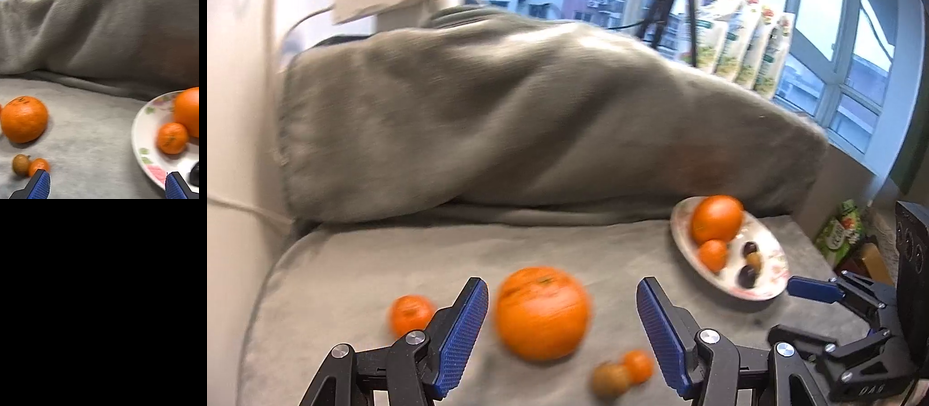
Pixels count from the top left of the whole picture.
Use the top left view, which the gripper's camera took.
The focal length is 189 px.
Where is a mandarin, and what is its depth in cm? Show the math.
Location: (172, 138)
Opposite edges: (171, 155), (174, 122)
Size in pixels = √((174 − 171)² + (155 − 122)²) = 33 px
Actual size ≈ 3.8 cm
Depth = focal length × actual size ÷ size in pixels = 189 × 3.8 ÷ 33 = 21.8 cm
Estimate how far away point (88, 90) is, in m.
0.342
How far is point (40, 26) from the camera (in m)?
0.288
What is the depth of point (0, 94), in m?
0.363
